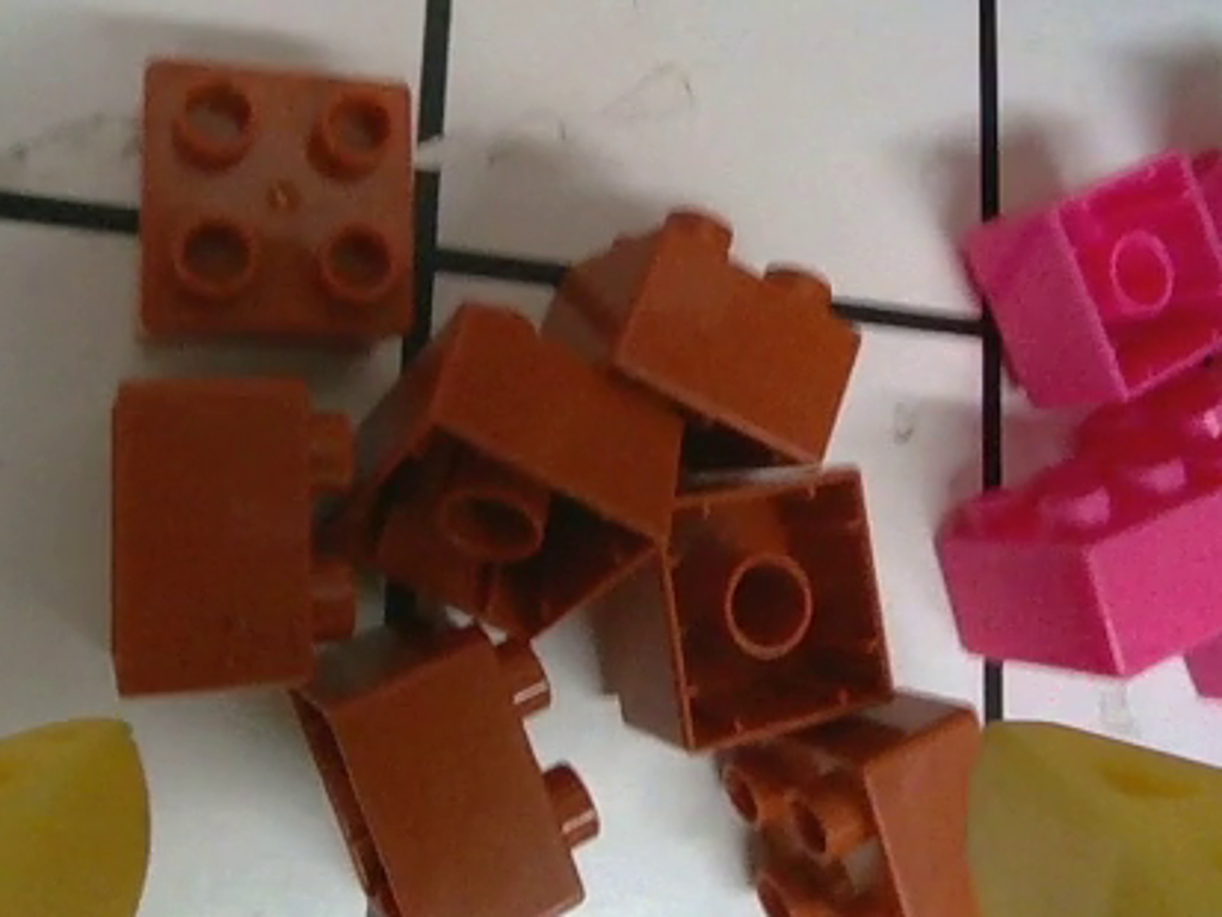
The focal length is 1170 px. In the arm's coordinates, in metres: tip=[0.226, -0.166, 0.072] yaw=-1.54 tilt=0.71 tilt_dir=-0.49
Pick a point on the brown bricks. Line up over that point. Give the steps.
Brown bricks: pixel (483, 492)
Going straight down, the gripper lands at: (424, 711)
Error right in the picture ≈ 0.009 m
Error up in the picture ≈ 0.023 m
Picture right, in the arm's axes = (cos(yaw), sin(yaw)) = (cos(-1.54), sin(-1.54)) = (0.031, -1.000)
Picture up, in the arm's axes = (-sin(yaw), cos(yaw)) = (1.000, 0.031)
Move = error right * picture right + error up * picture up = 0.009 * (0.031, -1.000) + 0.023 * (1.000, 0.031) = (0.023, -0.008) m
Target = tip + move = (0.226, -0.166) + (0.023, -0.008) = (0.249, -0.174) m
Length of the move = sqrt(0.023^2 + (-0.008)^2) = 0.024 m
Lined up to begin with (within 0.02 m)? 0.024 >= 0.02, so no
